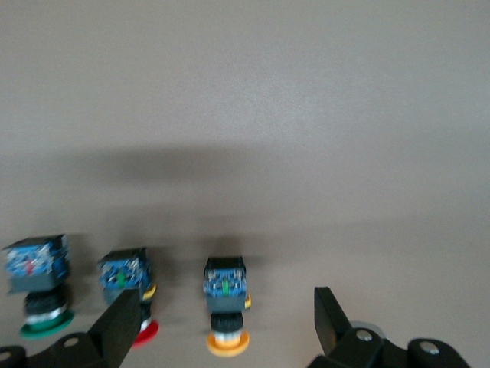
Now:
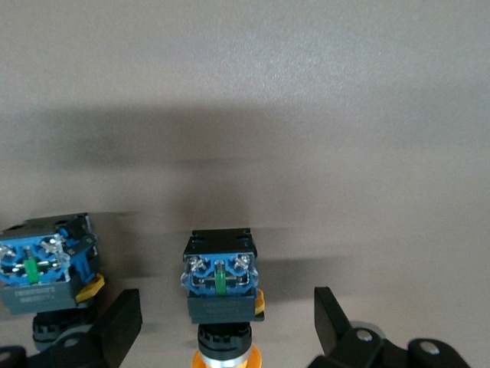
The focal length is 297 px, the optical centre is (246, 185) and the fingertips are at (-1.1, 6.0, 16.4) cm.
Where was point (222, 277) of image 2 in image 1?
[226, 285]
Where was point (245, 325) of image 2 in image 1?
[239, 313]
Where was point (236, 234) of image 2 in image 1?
[234, 259]
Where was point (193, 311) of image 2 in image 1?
[209, 305]
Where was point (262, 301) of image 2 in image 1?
[249, 299]
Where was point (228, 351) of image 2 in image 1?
[229, 327]
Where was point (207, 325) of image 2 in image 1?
[216, 314]
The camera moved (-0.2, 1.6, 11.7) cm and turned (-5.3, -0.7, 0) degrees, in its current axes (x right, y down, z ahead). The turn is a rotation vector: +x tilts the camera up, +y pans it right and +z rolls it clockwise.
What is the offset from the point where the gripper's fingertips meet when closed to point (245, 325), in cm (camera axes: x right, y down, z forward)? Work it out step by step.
Match in image 1: (239, 313)
Lens distortion: small
Without the rotation = (239, 313) rotated by (5.3, 0.7, 0) degrees = (243, 282)
Shift in y = 282 - 325 = -43 px
Pixels from centre = 282 - 185 = 97 px
Depth = (focal length * move down - pixels from centre * move ahead) / shift = (297 * 1.6 - 97 * 11.7) / (-43) = (475.2 - 1134.9) / (-43) = -659.7 / (-43) = 15.3 cm
Right of the camera = (x - centre x) * depth / focal length = (245 - 246) * 15.3 / 297 = -0.1 cm
Down from the camera = (y - centre y) * depth / focal length = (325 - 185) * 15.3 / 297 = 7.2 cm
Offset = (right, down, depth) - fingertips = (-0.1, 7.2, 15.3) - (-1.1, 6.0, 16.4) = (1.0, 1.2, -1.1) cm
Between the fingers? maybe
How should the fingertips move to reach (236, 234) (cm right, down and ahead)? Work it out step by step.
Match in image 1: (234, 259)
Lens distortion: small
Without the rotation = (234, 259) rotated by (5.3, 0.7, 0) degrees = (238, 230)
Shift in y = 230 - 234 = -4 px, too small to triangulate
Depth by eye ≈ 15.7 cm
Right of the camera = (x - centre x) * depth / focal length = (236 - 246) * 15.7 / 297 = -0.5 cm
Down from the camera = (y - centre y) * depth / focal length = (234 - 185) * 15.7 / 297 = 2.6 cm
Offset = (right, down, depth) - fingertips = (-0.5, 2.6, 15.7) - (-1.1, 6.0, 16.4) = (0.6, -3.4, -0.7) cm
Between the fingers? no
